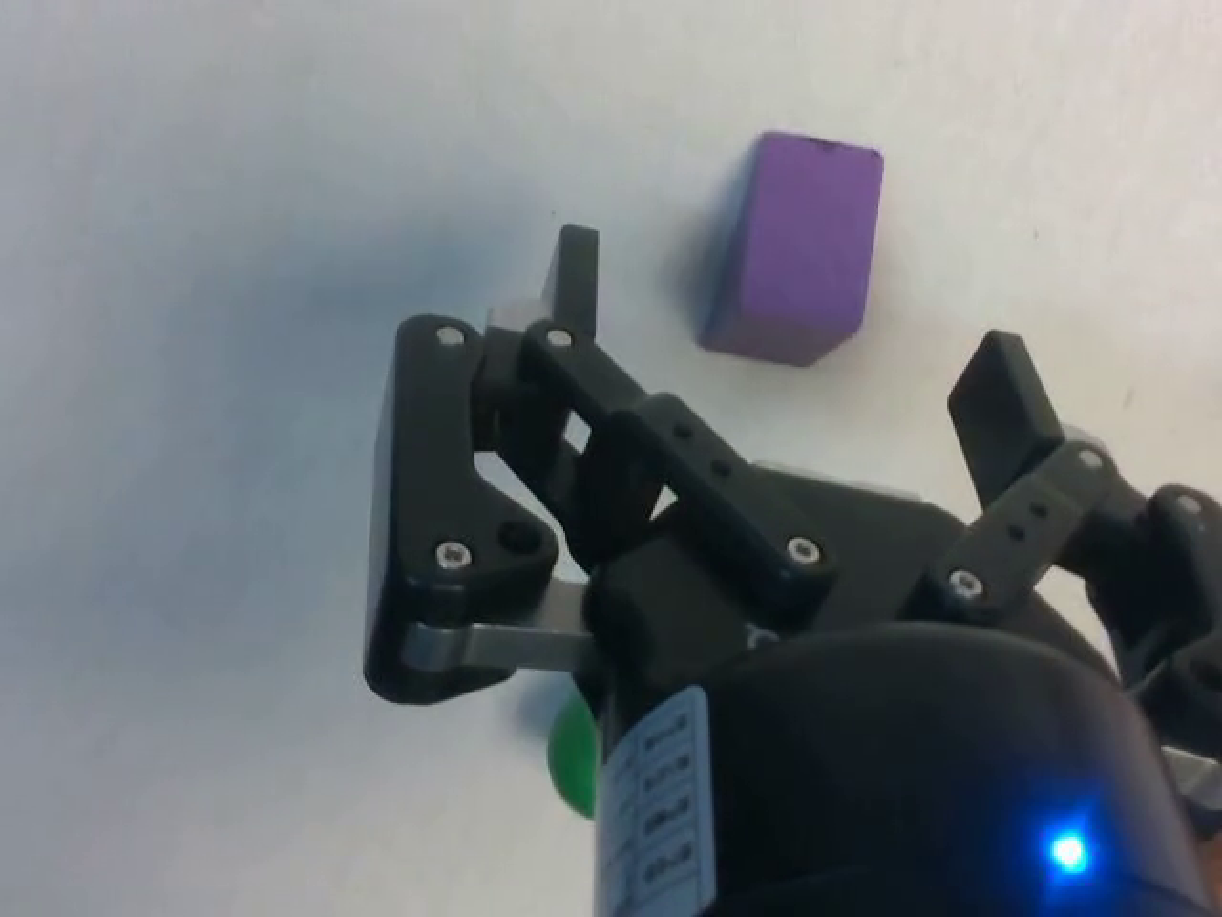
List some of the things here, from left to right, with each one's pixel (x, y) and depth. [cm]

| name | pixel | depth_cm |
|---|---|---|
| green ball | [573, 744] | 35.5 |
| purple block | [795, 287] | 25.8 |

